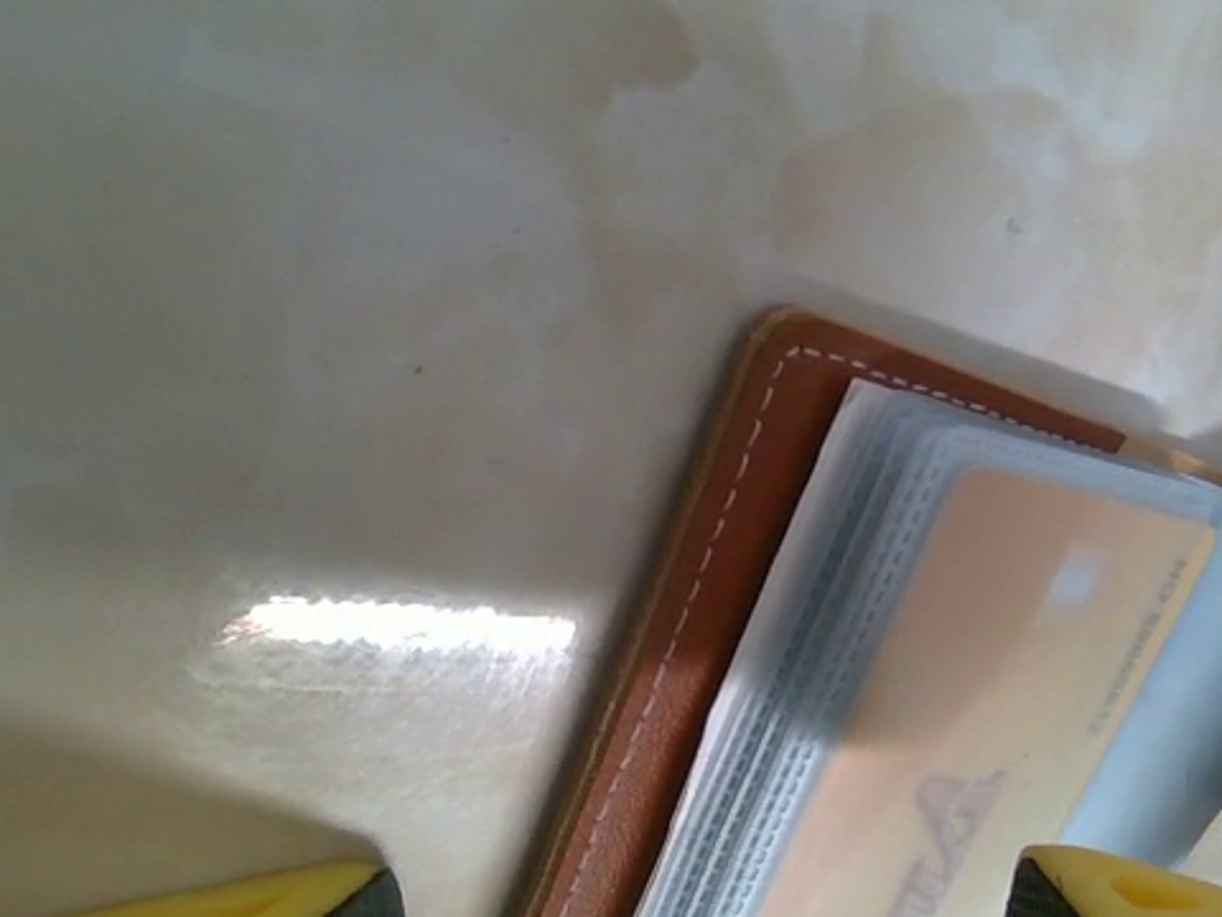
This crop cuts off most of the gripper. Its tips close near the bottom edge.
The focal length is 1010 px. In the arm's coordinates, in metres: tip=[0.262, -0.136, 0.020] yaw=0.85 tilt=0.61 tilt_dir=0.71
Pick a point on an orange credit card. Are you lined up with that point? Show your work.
Orange credit card: pixel (978, 719)
Going straight down, the gripper lands at: (650, 842)
Error right in the image ≈ 0.039 m
Error up in the image ≈ 0.001 m
Image right, in the arm's axes = (cos(yaw), sin(yaw)) = (cos(0.85), sin(0.85)) = (0.660, 0.751)
Image up, in the arm's axes = (-sin(yaw), cos(yaw)) = (-0.751, 0.660)
Move = error right × image right + error up × image up = 0.039 × (0.660, 0.751) + 0.001 × (-0.751, 0.660) = (0.025, 0.030) m
New position = tip + move = (0.262, -0.136) + (0.025, 0.030) = (0.287, -0.106) m
Length of the move = √(0.025² + 0.030²) = 0.039 m
Lined up (within 0.02 m)? 0.039 ≥ 0.02, so no
